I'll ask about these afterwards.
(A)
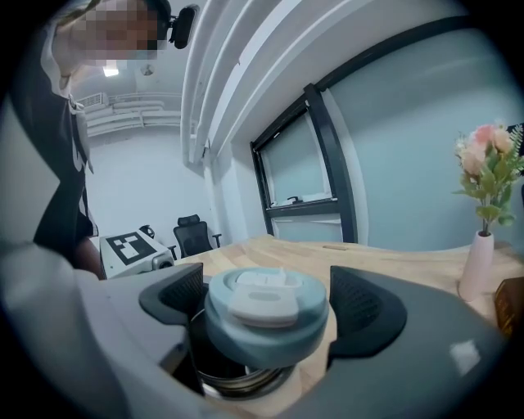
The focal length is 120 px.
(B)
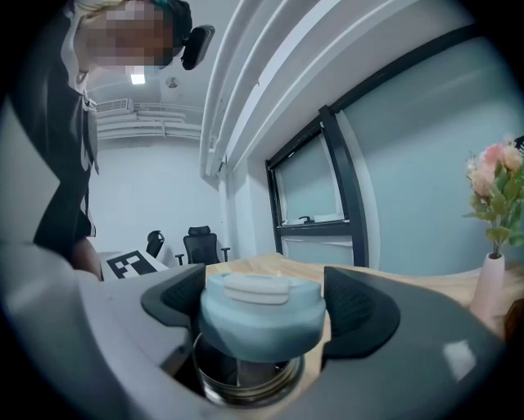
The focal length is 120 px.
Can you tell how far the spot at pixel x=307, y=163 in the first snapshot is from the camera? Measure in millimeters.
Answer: 955
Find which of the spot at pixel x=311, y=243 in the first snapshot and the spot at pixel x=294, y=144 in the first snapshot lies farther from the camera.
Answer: spot at pixel x=294, y=144 in the first snapshot
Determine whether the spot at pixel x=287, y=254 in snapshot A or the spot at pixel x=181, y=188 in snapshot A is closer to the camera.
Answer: spot at pixel x=287, y=254 in snapshot A
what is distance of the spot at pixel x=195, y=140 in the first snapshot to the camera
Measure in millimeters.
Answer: 1369
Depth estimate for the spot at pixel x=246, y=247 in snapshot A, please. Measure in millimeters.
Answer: 761
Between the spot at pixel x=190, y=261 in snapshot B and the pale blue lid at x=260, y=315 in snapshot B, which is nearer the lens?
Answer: pale blue lid at x=260, y=315 in snapshot B
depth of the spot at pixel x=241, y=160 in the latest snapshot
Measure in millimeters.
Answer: 1598
